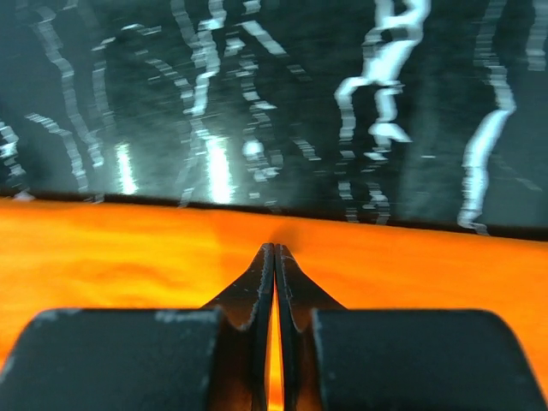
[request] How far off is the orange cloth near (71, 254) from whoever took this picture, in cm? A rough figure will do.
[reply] About 18 cm.
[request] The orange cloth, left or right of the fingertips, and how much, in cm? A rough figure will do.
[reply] Close to 11 cm left.
